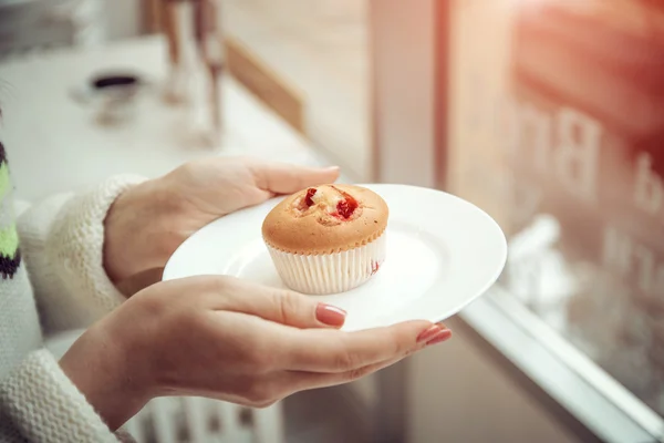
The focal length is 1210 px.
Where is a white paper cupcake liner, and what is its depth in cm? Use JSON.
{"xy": [330, 268], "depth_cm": 66.8}
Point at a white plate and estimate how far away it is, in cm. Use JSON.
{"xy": [410, 271], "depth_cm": 65.3}
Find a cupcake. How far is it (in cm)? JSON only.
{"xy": [327, 238], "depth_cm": 67.7}
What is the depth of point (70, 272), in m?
0.724
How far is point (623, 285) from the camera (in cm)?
97.0
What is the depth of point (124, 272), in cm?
72.4
